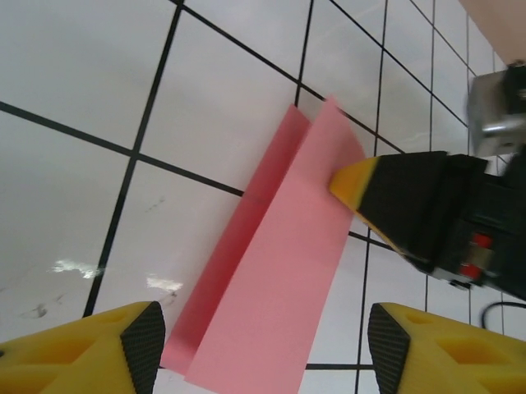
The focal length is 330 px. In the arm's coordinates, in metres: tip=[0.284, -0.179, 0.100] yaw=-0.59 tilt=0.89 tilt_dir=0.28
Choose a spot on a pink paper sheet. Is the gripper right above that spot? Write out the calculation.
Pink paper sheet: pixel (255, 348)
Where the gripper would land: (153, 290)
Gap right in the picture ≈ 0.057 m
Gap up in the picture ≈ -0.035 m
Picture right, in the arm's axes = (cos(yaw), sin(yaw)) = (cos(-0.59), sin(-0.59)) = (0.831, -0.556)
Picture up, in the arm's axes = (-sin(yaw), cos(yaw)) = (0.556, 0.831)
Move = gap right * picture right + gap up * picture up = 0.057 * (0.831, -0.556) + (-0.035) * (0.556, 0.831) = (0.028, -0.061) m
Goal = tip + move = (0.284, -0.179) + (0.028, -0.061) = (0.312, -0.240) m
Length of the move = sqrt(0.028^2 + (-0.061)^2) = 0.067 m
Lined up (within 0.02 m)? 0.067 >= 0.02, so no
